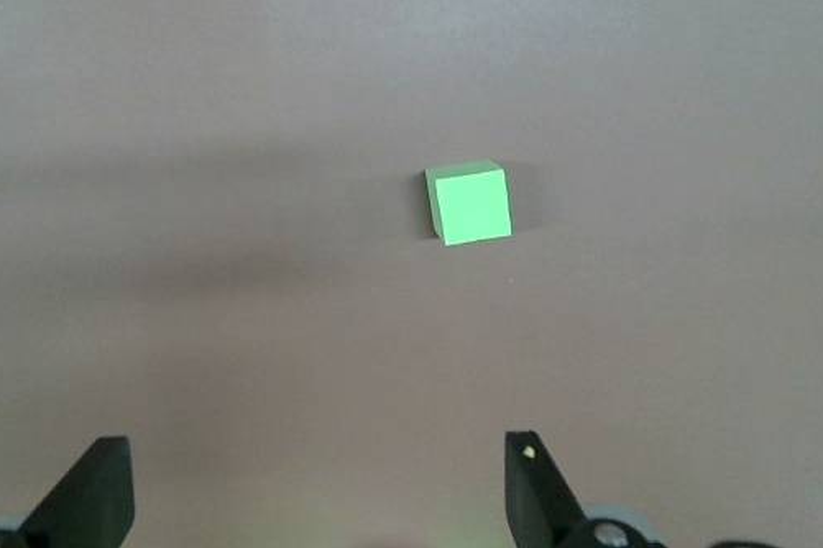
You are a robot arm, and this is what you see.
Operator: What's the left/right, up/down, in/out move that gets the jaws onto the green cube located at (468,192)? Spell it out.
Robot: One hundred five millimetres to the right, thirty-one millimetres up and three hundred eighty-three millimetres forward.
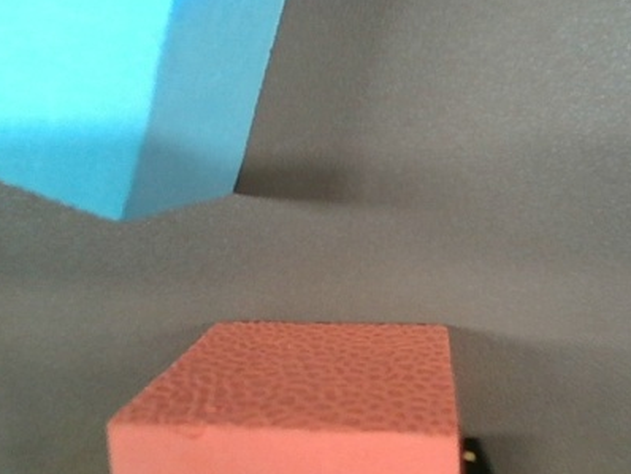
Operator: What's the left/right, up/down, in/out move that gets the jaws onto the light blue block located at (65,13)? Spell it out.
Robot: Thirty-four millimetres to the left, one hundred one millimetres up and sixty-one millimetres back.
